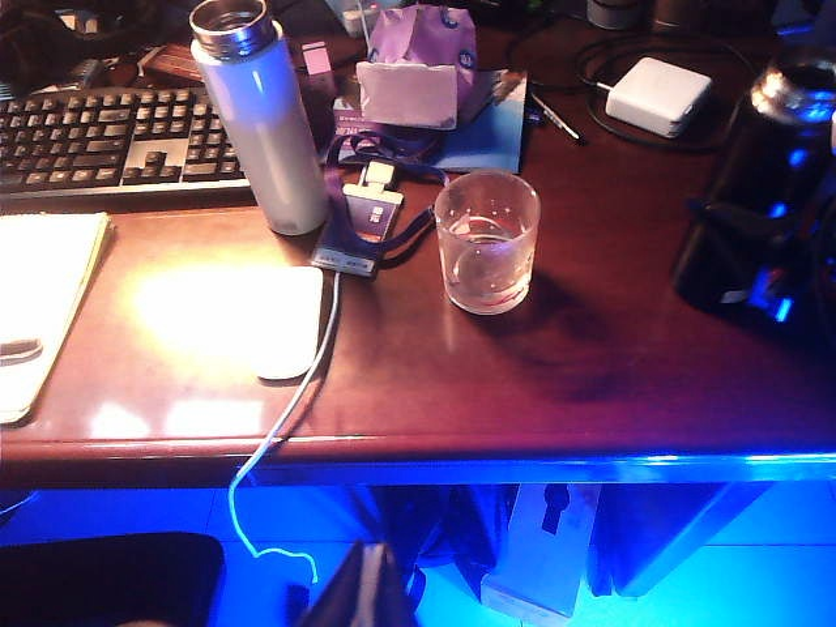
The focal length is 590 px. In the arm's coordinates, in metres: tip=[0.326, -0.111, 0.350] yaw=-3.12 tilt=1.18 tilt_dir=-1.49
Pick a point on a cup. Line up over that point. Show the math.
Cup: pixel (486, 209)
Spot straight below the gripper: below the picture
Offset right in the picture ≈ 0.022 m
Offset up in the picture ≈ 0.342 m
Picture right, in the arm's axes = (cos(yaw), sin(yaw)) = (cos(-3.12), sin(-3.12)) = (-1.000, -0.022)
Picture up, in the arm's axes = (-sin(yaw), cos(yaw)) = (0.022, -1.000)
Move = offset right × picture right + offset up × picture up = 0.022 × (-1.000, -0.022) + 0.342 × (0.022, -1.000) = (-0.014, -0.342) m
New position = tip + move = (0.326, -0.111) + (-0.014, -0.342) = (0.312, -0.453) m
Length of the move = √((-0.014)² + (-0.342)²) = 0.342 m
Already lined up (within 0.02 m)? 0.342 ≥ 0.02, so no
